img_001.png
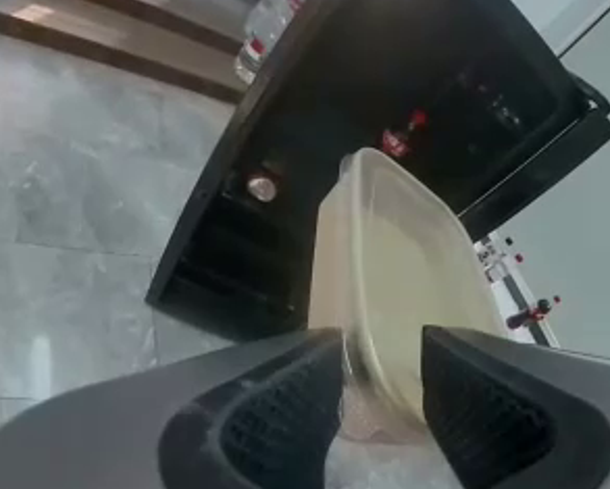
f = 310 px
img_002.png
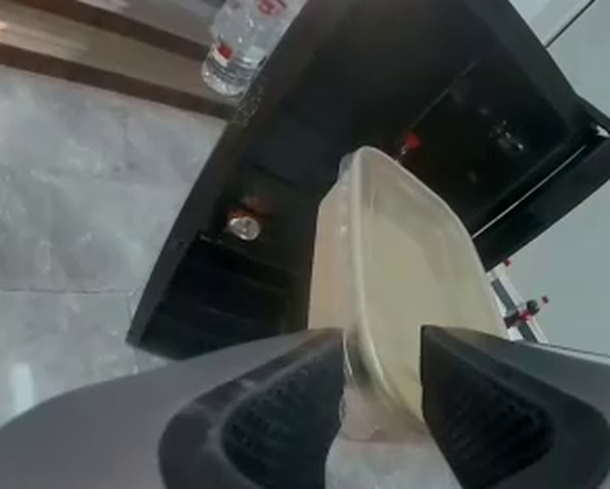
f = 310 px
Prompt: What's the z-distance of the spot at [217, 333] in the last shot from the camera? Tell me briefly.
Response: Approximately 99.1 centimetres.

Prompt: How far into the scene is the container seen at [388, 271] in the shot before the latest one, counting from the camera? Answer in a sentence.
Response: The container seen at [388, 271] in the shot before the latest one sits about 15.8 centimetres away.

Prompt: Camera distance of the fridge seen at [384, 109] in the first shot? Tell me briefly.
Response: 51.5 centimetres, roughly.

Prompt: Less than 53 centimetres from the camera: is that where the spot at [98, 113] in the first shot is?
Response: nope

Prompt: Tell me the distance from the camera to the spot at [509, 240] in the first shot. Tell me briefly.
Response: The depth is 114.0 centimetres.

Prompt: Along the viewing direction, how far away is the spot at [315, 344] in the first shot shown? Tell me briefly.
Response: Approximately 9.9 centimetres.

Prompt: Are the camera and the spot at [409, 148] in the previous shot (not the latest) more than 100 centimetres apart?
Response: nope

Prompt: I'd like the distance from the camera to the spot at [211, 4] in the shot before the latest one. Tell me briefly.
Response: 163.2 centimetres or so.

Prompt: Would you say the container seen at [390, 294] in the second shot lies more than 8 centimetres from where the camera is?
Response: yep

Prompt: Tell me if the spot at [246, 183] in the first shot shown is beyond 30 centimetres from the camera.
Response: yep

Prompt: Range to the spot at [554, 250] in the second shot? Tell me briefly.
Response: Estimated at 118.9 centimetres.

